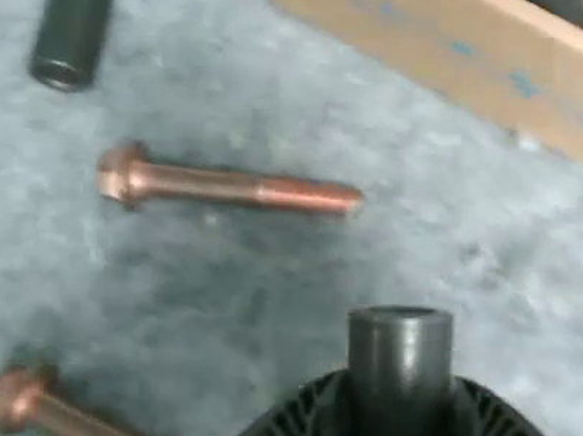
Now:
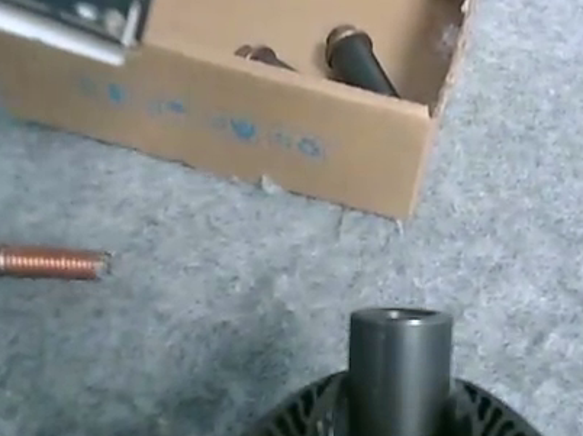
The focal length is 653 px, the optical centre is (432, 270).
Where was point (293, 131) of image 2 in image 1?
[577, 100]
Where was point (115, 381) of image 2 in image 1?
hidden
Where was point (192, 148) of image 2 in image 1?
[452, 82]
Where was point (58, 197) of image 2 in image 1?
[309, 113]
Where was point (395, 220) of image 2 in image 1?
out of view
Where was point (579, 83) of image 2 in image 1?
out of view
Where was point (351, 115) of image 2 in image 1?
out of view
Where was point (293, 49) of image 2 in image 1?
out of view
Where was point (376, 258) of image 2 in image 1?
out of view
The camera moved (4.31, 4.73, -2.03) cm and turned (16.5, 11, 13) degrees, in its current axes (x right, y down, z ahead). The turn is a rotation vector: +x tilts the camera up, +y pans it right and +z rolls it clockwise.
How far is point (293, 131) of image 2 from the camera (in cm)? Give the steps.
Match in image 1: (577, 100)
Lens distortion: small
Without the rotation = (577, 100) rotated by (-16.5, -11, -13) degrees = (428, 279)
Parallax in y = 279 − 131 = 148 px
Pixels from centre = 279 − 270 = 9 px
Depth = (focal length × move down − pixels from centre × move ahead) ÷ parallax = (653 × 4.73 − 9 × (-2.03)) ÷ 148 = (3088.69 − (-18.27)) ÷ 148 = 3106.96 ÷ 148 = 21.0 cm
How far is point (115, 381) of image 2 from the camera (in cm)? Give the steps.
Match in image 1: hidden, so can't triangulate
Depth ≈ 18.4 cm
